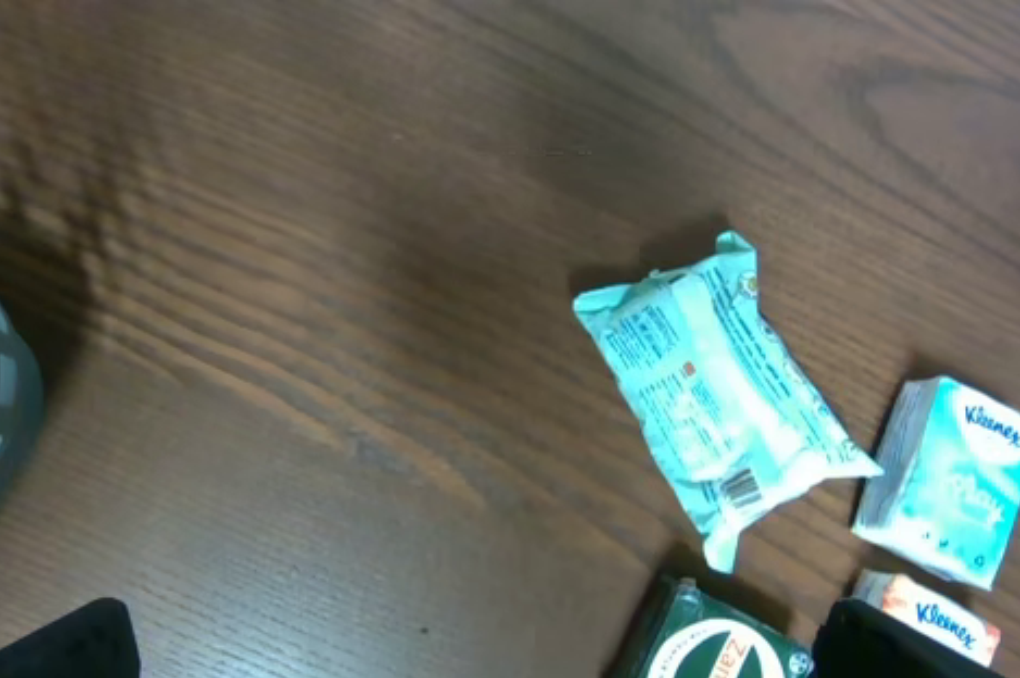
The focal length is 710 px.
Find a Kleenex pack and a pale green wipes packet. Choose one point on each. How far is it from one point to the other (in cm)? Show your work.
Kleenex pack: at (960, 444), depth ≈ 28.6 cm
Pale green wipes packet: at (749, 442), depth ≈ 27.2 cm
Gap across the image ≈ 9.3 cm
Depth gap = 28.6 - 27.2 = 1.4 cm
Straight-line distance = sqrt(gap across the image^2 + depth gap^2) = sqrt(9.3^2 + 1.4^2) = 9.4 cm
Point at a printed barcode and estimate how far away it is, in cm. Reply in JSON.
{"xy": [738, 487], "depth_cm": 27.3}
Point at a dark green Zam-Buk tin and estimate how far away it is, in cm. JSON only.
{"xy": [710, 674], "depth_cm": 26.9}
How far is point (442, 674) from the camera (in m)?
0.283
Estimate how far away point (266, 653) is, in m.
0.278
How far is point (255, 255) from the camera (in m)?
0.300
